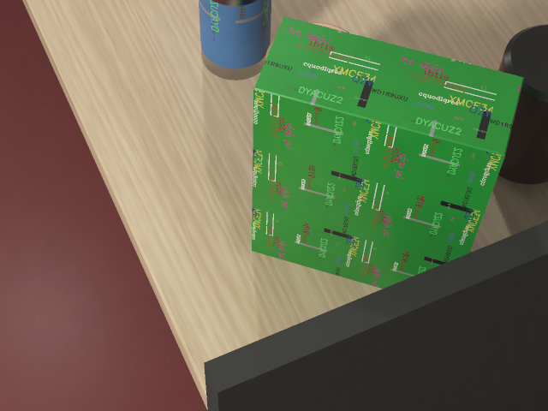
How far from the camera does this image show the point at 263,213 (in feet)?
2.434

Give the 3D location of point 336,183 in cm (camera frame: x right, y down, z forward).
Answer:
(4.1, -1.4, 68.2)

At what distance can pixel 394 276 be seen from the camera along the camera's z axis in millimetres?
758

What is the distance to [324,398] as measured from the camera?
68.5 centimetres

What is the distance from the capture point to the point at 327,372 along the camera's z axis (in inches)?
25.53

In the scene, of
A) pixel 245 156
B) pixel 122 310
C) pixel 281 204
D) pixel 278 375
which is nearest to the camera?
pixel 278 375

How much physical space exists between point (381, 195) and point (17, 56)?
1.210 metres

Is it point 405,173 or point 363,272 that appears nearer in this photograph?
point 405,173

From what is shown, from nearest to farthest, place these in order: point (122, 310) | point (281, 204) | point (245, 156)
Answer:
point (281, 204) → point (245, 156) → point (122, 310)

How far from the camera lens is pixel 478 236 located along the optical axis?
80.4 cm

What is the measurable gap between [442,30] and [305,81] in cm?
31.9

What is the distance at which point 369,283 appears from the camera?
0.778 metres

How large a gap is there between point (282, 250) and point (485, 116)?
0.702 ft

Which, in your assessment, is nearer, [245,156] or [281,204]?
[281,204]

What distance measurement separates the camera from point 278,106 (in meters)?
0.633

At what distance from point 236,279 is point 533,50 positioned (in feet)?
0.888

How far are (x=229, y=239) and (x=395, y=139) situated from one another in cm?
21.2

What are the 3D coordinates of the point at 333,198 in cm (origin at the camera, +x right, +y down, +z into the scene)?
(3.9, -0.5, 69.8)

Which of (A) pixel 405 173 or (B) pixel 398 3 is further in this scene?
(B) pixel 398 3

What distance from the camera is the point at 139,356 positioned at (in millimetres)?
1477

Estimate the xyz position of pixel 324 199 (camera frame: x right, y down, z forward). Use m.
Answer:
(0.034, -0.004, 0.702)

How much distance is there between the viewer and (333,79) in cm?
63.2

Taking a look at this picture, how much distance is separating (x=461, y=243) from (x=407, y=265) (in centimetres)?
5.6
